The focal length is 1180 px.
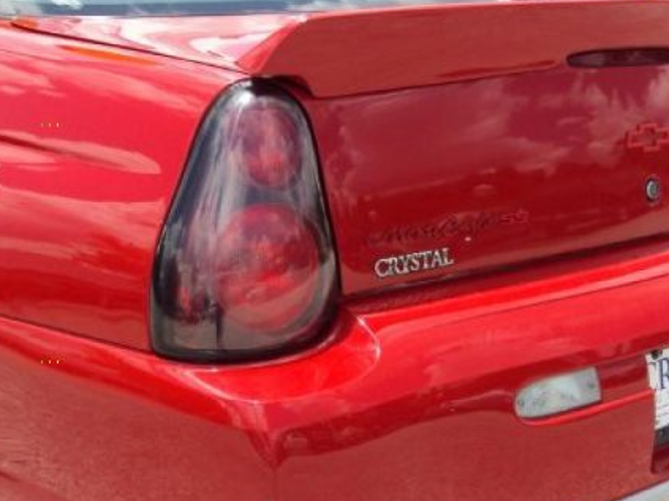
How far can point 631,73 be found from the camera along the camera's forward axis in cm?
216

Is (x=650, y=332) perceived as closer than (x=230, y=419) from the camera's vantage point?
No

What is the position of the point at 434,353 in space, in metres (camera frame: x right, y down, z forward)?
(0.15, 0.15, 1.77)

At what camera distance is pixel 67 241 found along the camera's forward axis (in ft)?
6.03

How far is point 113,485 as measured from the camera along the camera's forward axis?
1.80m

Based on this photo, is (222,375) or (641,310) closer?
(222,375)

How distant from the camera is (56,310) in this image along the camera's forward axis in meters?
1.85

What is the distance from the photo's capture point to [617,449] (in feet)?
6.45

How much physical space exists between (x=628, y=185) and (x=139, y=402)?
0.98m

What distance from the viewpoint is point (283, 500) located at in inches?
64.2

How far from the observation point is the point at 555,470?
189cm

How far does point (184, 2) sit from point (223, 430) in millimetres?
1114

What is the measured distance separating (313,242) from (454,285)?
0.27 metres

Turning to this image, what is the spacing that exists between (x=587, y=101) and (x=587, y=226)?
0.22m

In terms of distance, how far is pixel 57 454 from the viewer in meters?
1.87

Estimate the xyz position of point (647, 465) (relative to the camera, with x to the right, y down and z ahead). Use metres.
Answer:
(0.55, 0.37, 2.03)

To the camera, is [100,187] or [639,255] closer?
[100,187]

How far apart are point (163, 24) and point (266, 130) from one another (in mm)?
461

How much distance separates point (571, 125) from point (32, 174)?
36.0 inches

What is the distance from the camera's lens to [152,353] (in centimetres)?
174

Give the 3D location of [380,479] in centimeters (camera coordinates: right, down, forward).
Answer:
(7, 33, 170)
